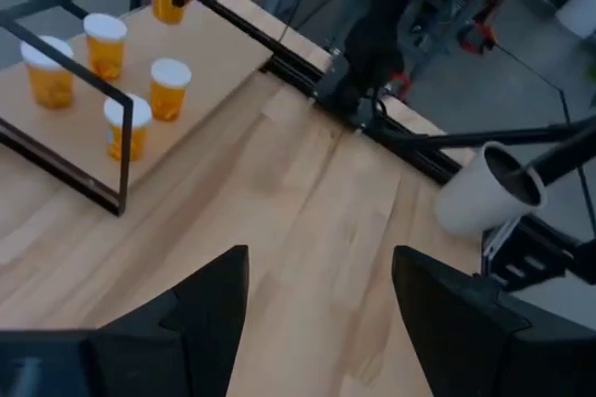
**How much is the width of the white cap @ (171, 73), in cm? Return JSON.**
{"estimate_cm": 4.4}

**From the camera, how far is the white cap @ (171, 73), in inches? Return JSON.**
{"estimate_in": 16.5}

